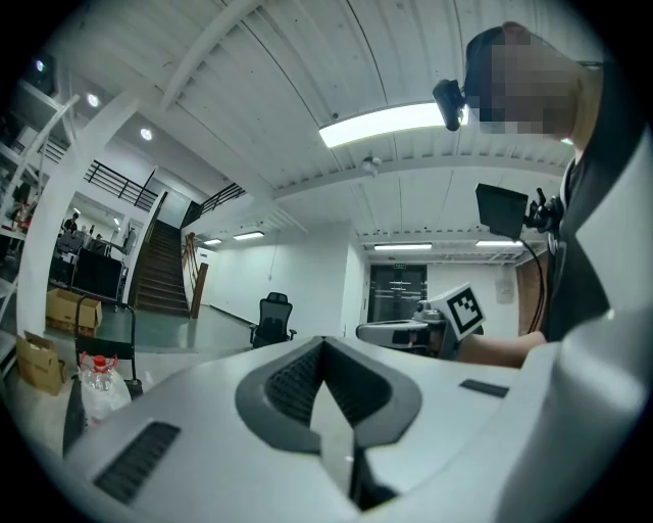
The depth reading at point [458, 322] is 0.5 feet.
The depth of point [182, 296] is 9.5 feet.
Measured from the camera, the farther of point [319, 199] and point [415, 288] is point [415, 288].
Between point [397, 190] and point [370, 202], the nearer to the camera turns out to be point [397, 190].
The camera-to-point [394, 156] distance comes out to 5.1 feet.
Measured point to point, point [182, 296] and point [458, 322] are 15.0 feet apart.
